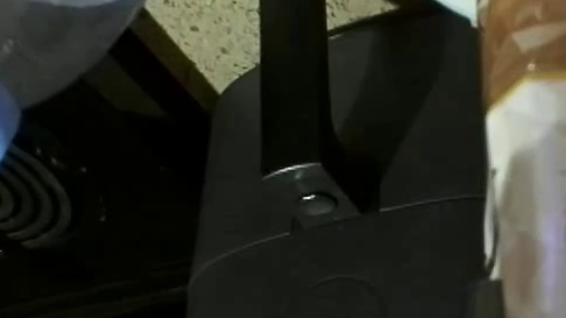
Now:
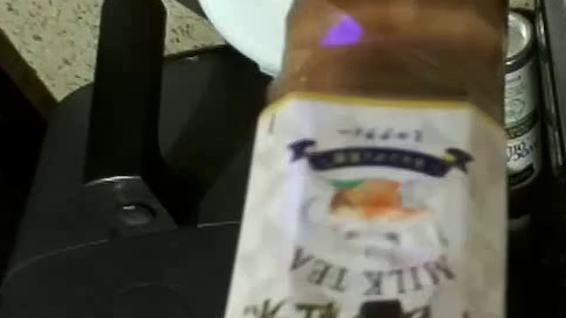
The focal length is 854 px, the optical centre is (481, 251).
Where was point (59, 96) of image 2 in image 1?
[220, 87]
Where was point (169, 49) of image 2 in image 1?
[329, 24]
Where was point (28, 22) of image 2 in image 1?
[184, 13]
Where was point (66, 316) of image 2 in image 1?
[257, 315]
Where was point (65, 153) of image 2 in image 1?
[238, 145]
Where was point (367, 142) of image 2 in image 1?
moved
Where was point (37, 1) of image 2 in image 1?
out of view
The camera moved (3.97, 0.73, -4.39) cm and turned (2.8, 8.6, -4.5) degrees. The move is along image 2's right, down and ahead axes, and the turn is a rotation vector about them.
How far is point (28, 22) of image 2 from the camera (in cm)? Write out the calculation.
Same point in image 1: (184, 13)
Lens distortion: small
With the camera's turn undone = (184, 13) rotated by (-2.8, -8.6, 4.5) degrees = (56, 15)
Shift in x = 56 - 28 = 28 px
Pixels from centre = 56 - 481 = -425 px
Depth = (focal length · move right - pixels from centre · move ahead) / shift = (854 · 3.97 - (-425) · (-4.39)) / 28 = (3390.38 - 1865.75) / 28 = 1524.63 / 28 = 54.5 cm
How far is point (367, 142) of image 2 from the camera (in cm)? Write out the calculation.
Same point in image 1: it moved, so can't triangulate
Depth by eye ≈ 17.7 cm
